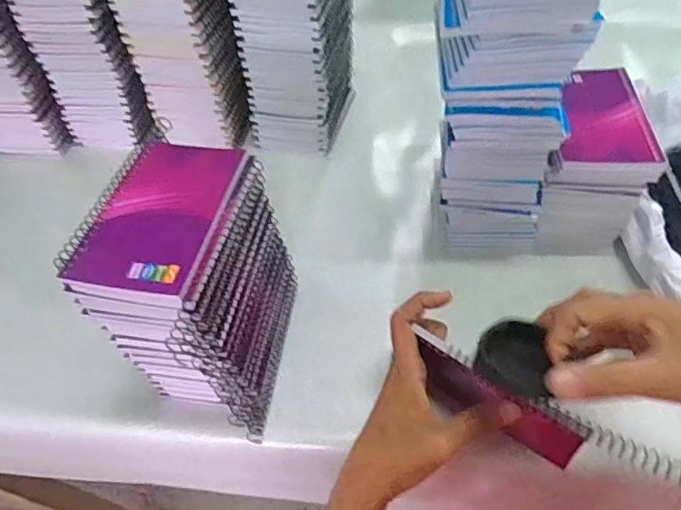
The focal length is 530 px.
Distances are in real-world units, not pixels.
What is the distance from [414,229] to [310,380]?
19.3 cm

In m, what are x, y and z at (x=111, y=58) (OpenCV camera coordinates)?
(-0.237, -0.203, 0.552)

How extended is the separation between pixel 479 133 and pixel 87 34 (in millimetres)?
401

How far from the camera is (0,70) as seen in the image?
1.841ft

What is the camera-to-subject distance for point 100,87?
23.23 inches

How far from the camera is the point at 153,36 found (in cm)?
52.2

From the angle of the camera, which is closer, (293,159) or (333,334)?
(333,334)

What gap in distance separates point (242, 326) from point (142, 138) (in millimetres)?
352

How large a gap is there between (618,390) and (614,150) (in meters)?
0.237

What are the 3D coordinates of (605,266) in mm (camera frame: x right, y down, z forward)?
(244, 11, 492)

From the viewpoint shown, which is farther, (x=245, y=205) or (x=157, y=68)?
(x=157, y=68)

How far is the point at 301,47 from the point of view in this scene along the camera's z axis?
526 mm

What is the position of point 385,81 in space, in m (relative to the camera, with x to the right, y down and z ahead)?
(0.058, -0.226, 0.696)

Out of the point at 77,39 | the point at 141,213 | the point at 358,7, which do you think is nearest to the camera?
the point at 141,213

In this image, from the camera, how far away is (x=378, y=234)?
0.552 m

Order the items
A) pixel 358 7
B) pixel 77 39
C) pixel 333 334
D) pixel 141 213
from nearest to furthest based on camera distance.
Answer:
pixel 141 213, pixel 333 334, pixel 77 39, pixel 358 7

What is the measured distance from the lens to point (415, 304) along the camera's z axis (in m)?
0.387

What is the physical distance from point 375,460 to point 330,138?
1.262 ft

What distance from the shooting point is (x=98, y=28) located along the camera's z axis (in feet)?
1.730

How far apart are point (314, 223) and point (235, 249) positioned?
0.206 m

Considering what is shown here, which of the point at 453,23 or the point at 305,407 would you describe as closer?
the point at 453,23

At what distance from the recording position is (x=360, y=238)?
0.552 meters

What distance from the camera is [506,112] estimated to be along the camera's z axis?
1.332ft
